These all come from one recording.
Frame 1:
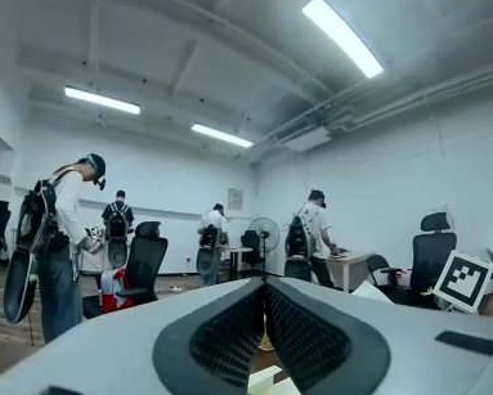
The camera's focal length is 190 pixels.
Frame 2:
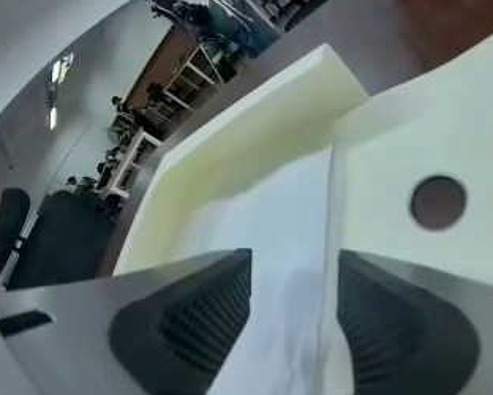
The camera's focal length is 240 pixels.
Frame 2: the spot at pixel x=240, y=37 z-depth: 1.12m
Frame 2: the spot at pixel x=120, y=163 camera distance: 2.50m
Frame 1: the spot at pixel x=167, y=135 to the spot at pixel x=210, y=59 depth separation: 1.45m
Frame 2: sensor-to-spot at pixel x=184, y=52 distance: 4.45m
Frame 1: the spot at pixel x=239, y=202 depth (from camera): 4.98m
